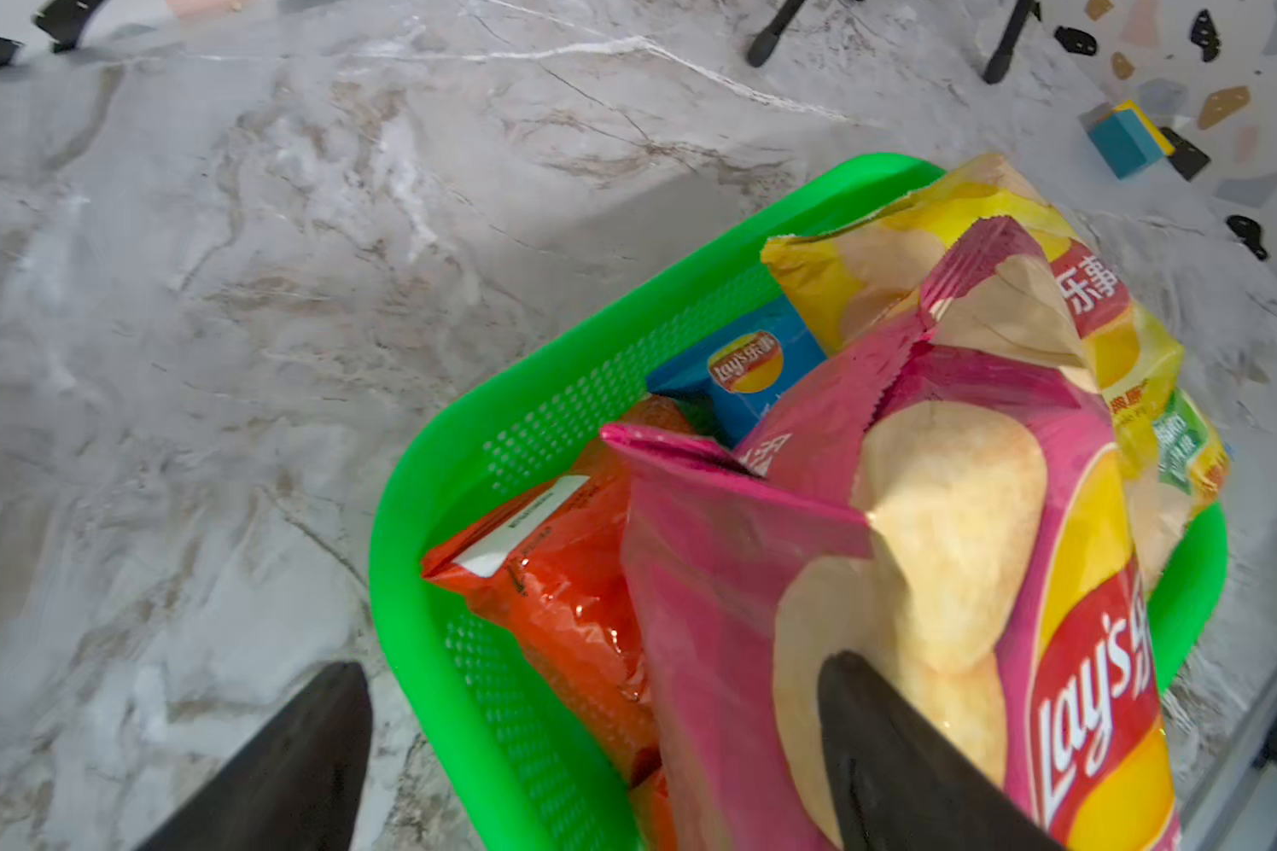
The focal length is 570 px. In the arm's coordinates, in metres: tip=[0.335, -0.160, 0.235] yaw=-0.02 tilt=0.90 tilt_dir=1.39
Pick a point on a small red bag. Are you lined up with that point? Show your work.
Small red bag: at (556, 587)
Spot straight below the gripper: (520, 653)
Error right in the picture ≈ 0.011 m
Error up in the picture ≈ 0.022 m
Picture right, in the arm's axes = (cos(yaw), sin(yaw)) = (cos(-0.02), sin(-0.02)) = (1.000, -0.020)
Picture up, in the arm's axes = (-sin(yaw), cos(yaw)) = (0.020, 1.000)
Move = error right × picture right + error up × picture up = 0.011 × (1.000, -0.020) + 0.022 × (0.020, 1.000) = (0.011, 0.022) m
New position = tip + move = (0.335, -0.160) + (0.011, 0.022) = (0.346, -0.138) m
Length of the move = √(0.011² + 0.022²) = 0.025 m
Lined up (within 0.02 m)? 0.025 ≥ 0.02, so no
